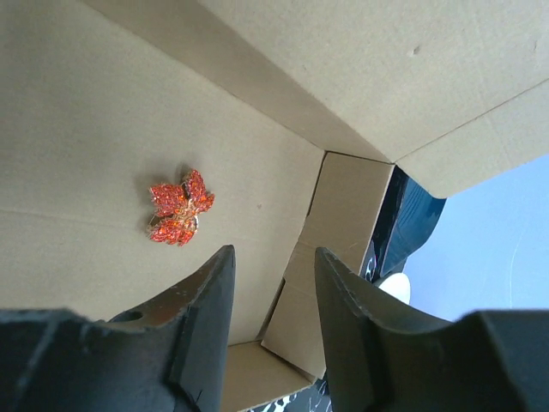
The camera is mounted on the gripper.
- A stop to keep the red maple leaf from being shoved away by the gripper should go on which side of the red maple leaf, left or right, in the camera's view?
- Left
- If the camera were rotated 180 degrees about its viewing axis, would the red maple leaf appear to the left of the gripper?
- No
